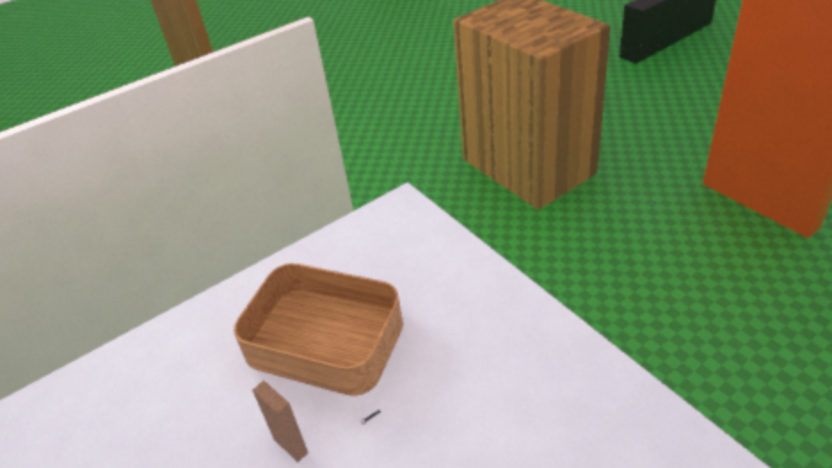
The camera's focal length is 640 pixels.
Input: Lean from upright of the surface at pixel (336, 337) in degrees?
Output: 90°
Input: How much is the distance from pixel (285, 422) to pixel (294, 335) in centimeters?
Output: 21.3 centimetres
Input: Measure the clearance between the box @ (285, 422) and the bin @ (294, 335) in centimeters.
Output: 7.0 centimetres
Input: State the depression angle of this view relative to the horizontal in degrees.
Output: 43°
